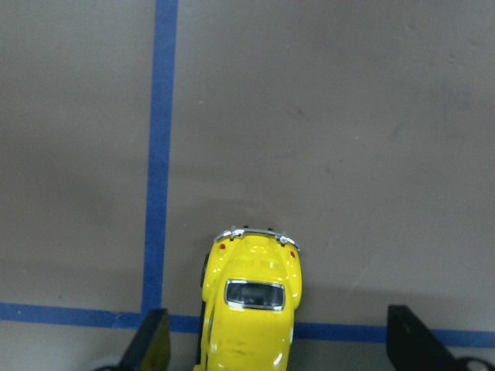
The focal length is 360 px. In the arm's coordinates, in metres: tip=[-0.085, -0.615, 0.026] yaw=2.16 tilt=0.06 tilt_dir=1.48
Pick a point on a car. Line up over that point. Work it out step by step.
Car: at (251, 278)
Going straight down, the gripper lands at: (276, 317)
Gap right in the picture ~ -0.010 m
Gap up in the picture ~ 0.017 m
Picture right, in the arm's axes = (cos(yaw), sin(yaw)) = (cos(2.16), sin(2.16)) = (-0.556, 0.831)
Picture up, in the arm's axes = (-sin(yaw), cos(yaw)) = (-0.831, -0.556)
Move = gap right * picture right + gap up * picture up = -0.010 * (-0.556, 0.831) + 0.017 * (-0.831, -0.556) = (-0.009, -0.018) m
Target = tip + move = (-0.085, -0.615) + (-0.009, -0.018) = (-0.094, -0.633) m
Distance to move = sqrt((-0.009)**2 + (-0.018)**2) = 0.02012 m
Lined up to begin with (within 0.02 m)? 0.02012 >= 0.02, so no
